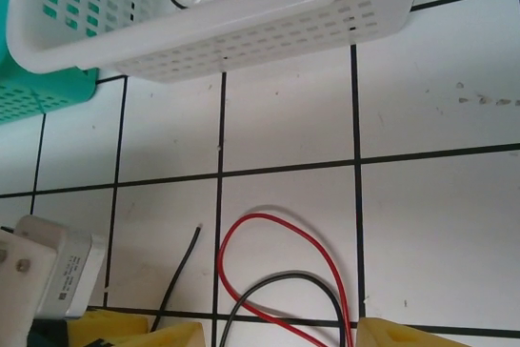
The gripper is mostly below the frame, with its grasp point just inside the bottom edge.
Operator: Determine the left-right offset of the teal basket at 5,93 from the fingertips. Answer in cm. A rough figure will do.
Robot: 21 to the left
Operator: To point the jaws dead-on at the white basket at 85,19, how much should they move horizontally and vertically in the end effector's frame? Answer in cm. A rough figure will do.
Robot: 13 to the left; 7 up
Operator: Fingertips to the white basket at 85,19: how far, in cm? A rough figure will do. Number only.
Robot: 27
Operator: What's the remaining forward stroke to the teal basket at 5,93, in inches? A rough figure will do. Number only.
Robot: 9
